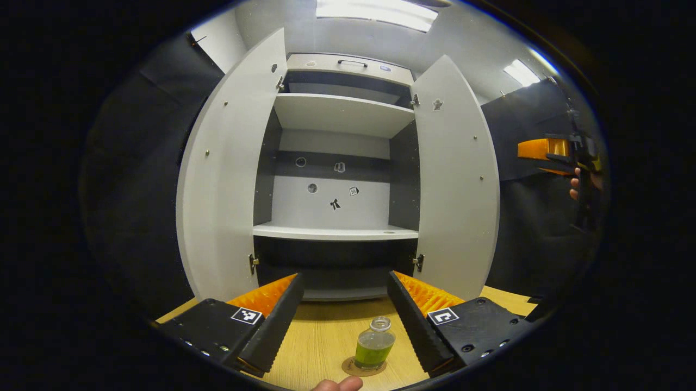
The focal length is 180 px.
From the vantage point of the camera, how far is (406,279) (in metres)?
0.127

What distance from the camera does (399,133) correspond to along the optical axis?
2.110 feet

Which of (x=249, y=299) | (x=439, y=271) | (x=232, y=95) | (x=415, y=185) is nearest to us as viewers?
(x=249, y=299)

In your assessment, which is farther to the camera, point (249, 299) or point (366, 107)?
point (366, 107)

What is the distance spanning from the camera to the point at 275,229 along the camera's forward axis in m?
0.406

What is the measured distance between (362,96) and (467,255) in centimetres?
72.6

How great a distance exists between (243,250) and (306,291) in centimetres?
23.7

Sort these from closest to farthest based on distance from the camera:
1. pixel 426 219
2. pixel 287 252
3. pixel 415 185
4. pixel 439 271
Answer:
pixel 439 271, pixel 426 219, pixel 415 185, pixel 287 252

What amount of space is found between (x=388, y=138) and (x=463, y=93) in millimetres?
460

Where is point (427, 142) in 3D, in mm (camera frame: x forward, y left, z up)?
(447, -215, 185)

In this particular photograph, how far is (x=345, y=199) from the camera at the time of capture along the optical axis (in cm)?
69.5

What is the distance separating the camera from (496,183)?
0.769 feet

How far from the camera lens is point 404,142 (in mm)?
604

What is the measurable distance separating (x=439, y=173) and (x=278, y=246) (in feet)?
2.043

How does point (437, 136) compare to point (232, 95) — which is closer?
point (232, 95)

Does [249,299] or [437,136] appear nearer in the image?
[249,299]

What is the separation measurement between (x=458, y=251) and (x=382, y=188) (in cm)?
46.2

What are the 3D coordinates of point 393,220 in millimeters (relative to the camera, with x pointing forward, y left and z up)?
(687, -167, -99)

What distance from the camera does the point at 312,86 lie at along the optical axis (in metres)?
0.542

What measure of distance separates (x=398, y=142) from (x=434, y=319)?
0.695 meters

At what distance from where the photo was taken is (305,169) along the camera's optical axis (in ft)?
2.159

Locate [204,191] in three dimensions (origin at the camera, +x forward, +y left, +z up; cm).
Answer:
(16.5, 18.7, 1.1)

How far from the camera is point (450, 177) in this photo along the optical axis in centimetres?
36.0
